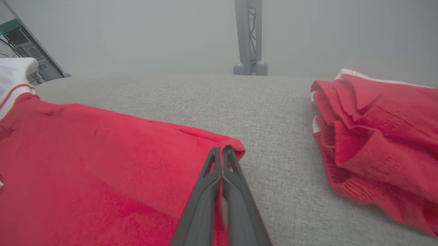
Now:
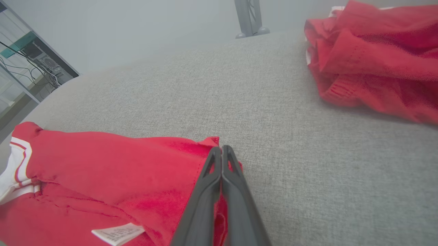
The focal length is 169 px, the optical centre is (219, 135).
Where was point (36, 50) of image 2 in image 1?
[22, 37]
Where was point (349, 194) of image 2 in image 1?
out of view
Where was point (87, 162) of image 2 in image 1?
[35, 219]
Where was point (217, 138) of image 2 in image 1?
hidden
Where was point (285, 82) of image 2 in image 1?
[287, 149]
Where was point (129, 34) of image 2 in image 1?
[123, 42]
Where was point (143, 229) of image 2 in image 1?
out of view
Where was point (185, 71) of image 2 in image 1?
[176, 105]
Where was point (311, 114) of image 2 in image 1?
[316, 203]
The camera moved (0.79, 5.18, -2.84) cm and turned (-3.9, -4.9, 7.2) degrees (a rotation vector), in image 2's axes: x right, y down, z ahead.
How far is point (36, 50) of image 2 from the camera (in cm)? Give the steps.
Match in image 1: (22, 37)
Lens distortion: too large to triangulate
Depth: about 106.1 cm
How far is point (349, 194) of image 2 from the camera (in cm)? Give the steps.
Match in image 1: out of view, so can't triangulate
Depth: about 10.9 cm
